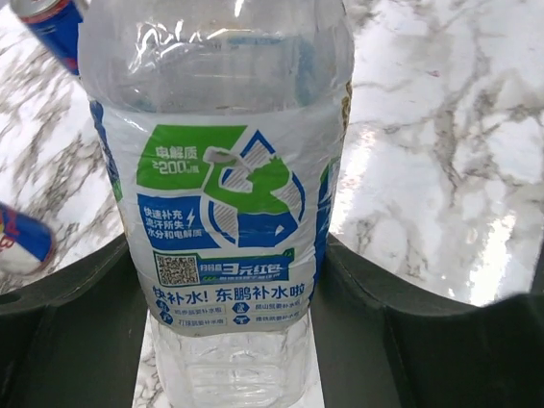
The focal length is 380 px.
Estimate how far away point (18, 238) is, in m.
0.308
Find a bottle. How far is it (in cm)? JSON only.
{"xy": [215, 56], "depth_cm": 6.8}
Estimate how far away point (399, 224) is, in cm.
28.6
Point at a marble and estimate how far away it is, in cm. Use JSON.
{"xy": [443, 195], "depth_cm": 28.8}
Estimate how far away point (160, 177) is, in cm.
7.9
